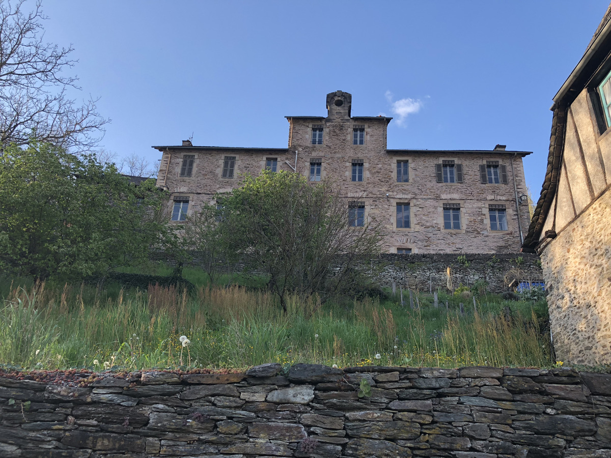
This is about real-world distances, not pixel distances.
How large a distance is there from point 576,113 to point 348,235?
17.6ft

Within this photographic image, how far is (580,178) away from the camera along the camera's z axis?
6.00m

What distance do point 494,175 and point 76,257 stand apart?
818 inches

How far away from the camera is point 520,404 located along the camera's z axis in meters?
4.60

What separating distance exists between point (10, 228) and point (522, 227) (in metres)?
21.7

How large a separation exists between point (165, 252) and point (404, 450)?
1529cm

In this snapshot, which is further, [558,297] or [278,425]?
[558,297]

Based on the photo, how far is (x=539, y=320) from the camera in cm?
746

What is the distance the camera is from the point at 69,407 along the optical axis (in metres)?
4.59

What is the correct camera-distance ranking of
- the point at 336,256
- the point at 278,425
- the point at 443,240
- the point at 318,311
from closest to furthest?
the point at 278,425 < the point at 318,311 < the point at 336,256 < the point at 443,240

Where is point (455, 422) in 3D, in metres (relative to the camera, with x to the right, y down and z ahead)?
(1.75, 2.26, 4.52)

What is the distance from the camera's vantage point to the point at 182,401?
15.1ft

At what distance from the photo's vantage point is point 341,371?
15.7 feet

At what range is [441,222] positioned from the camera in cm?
2091

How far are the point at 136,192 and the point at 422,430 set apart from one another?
35.6ft

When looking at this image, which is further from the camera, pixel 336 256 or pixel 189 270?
pixel 189 270

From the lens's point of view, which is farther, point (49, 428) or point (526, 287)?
point (526, 287)

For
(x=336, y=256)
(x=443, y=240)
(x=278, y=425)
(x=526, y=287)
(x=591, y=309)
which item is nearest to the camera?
(x=278, y=425)

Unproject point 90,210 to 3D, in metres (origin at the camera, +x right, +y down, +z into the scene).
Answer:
(-5.79, -0.49, 10.44)

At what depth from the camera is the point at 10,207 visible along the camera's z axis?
9.63 metres

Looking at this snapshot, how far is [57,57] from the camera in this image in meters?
13.0

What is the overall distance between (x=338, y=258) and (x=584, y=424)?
19.9 feet

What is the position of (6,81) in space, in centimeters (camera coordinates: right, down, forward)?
(-960, -475, 1243)
